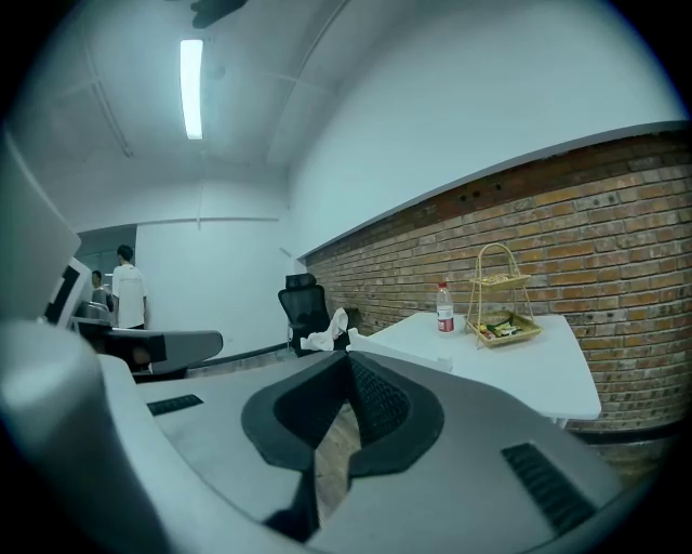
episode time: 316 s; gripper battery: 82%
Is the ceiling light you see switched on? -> Yes, it is on.
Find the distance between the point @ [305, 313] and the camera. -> 1.60 meters
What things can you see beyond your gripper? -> Table, bottle, two-tier basket, white cloth, chair, people, brick wall, ceiling light
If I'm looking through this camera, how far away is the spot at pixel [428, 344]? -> 0.56 meters
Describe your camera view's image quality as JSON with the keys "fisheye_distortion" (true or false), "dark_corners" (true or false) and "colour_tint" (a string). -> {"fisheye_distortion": true, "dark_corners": true, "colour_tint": "bluish-green"}
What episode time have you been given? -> The episode time is 316 s.
